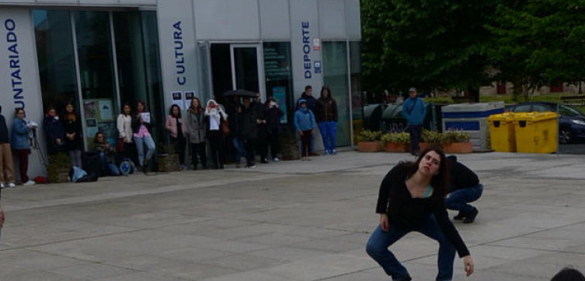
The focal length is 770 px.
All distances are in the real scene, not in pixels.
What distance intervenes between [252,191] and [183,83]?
21.9 ft

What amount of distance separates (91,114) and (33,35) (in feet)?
8.26

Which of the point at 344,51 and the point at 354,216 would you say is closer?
the point at 354,216

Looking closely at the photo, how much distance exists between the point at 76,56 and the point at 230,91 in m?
4.21

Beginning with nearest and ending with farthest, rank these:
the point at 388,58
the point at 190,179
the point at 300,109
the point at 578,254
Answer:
the point at 578,254 < the point at 190,179 < the point at 300,109 < the point at 388,58

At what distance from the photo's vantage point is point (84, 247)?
9940 mm

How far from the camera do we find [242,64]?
73.6ft

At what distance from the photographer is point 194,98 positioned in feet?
67.9

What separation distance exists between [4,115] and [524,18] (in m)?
20.7

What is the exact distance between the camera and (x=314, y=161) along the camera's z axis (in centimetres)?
2192

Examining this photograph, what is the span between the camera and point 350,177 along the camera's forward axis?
1749cm

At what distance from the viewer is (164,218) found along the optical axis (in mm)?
12341

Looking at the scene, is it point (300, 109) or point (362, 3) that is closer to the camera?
point (300, 109)

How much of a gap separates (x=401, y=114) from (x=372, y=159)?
8140 mm

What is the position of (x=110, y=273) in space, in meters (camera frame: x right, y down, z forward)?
(-1.98, 1.45, 8.35)

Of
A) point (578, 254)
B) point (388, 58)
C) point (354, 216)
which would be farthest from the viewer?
point (388, 58)

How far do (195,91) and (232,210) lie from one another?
30.2 ft

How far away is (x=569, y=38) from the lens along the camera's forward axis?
29.4 m

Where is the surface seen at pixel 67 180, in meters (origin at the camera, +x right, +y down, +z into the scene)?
(-5.47, 0.96, 18.63)

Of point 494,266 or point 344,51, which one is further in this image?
point 344,51

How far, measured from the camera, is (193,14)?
70.5 ft

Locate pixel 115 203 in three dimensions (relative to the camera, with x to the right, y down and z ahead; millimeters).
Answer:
(-3360, 1194, 14524)

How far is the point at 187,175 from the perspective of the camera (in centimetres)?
1938
